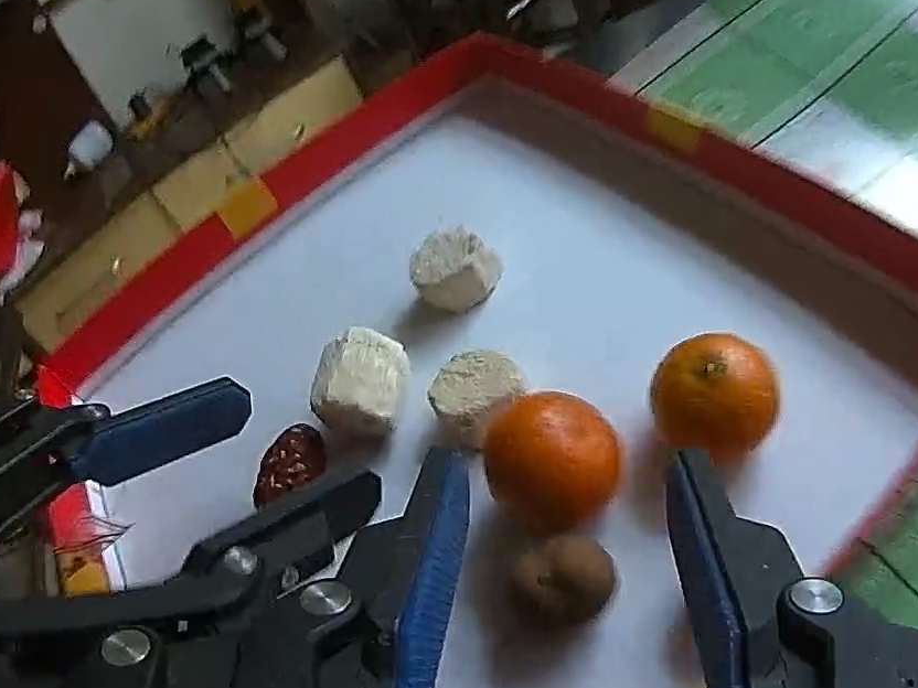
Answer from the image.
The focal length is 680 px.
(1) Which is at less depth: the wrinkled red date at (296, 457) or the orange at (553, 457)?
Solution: the orange
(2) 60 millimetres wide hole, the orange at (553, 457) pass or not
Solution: yes
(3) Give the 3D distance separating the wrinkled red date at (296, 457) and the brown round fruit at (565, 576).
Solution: about 92 millimetres
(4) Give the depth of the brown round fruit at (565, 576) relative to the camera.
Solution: about 143 millimetres
